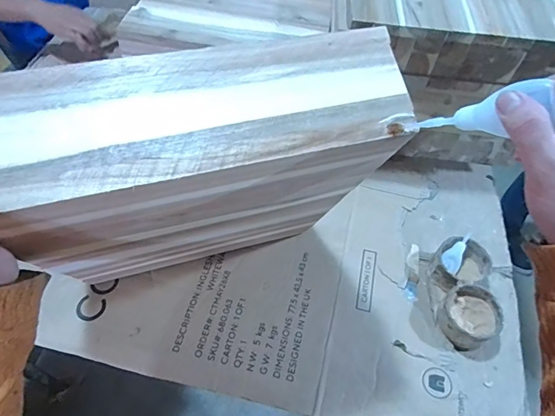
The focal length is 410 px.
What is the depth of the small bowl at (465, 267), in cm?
66.6
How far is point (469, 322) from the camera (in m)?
0.590
